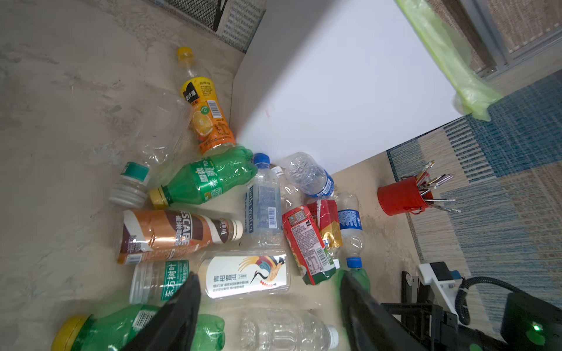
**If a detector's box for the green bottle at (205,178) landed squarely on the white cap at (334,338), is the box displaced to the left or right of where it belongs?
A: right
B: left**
A

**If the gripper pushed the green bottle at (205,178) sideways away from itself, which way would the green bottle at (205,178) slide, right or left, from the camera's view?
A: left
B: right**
A

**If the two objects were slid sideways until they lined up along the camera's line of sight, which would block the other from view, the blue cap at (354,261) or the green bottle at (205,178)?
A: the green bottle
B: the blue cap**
A

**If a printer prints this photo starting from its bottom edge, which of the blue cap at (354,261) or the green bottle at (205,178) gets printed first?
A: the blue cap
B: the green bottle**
A

